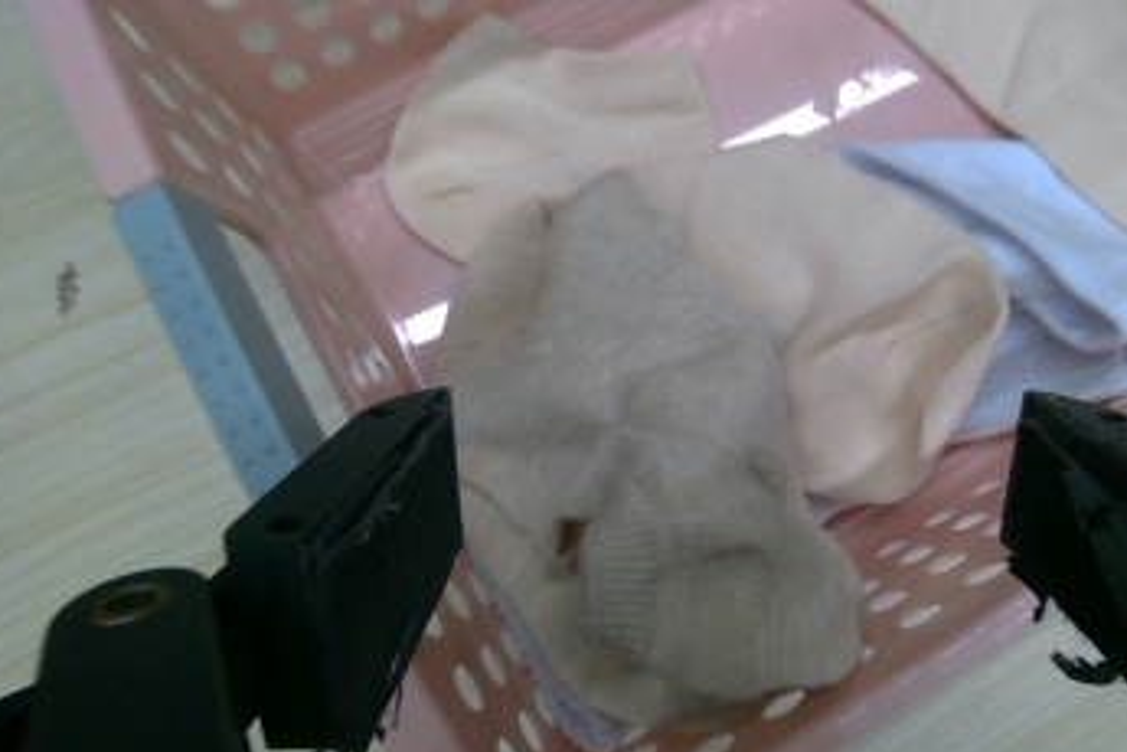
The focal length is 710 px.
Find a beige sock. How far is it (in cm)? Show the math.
Location: (527, 116)
Edge pixels: (385, 179), (665, 52)
Span in the image = √((665 − 385)² + (179 − 52)²) = 307 px
True span ≈ 9.2 cm
Distance = focal length × true span / span in the image = 710 × 9.2 / 307 = 21.3 cm
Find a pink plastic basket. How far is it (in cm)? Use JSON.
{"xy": [233, 96], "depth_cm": 18.4}
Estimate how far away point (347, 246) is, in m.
0.208
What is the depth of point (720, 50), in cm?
22.4
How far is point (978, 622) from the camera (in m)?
0.118
